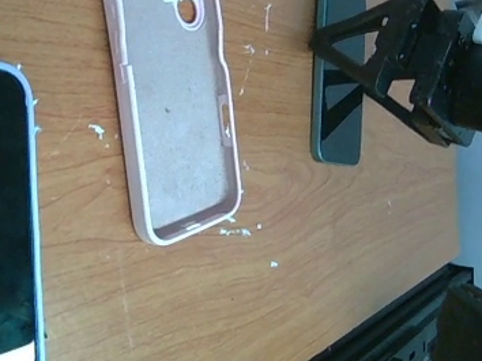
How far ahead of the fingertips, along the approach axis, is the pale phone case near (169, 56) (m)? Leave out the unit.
0.196
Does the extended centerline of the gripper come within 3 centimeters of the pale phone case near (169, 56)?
Yes.
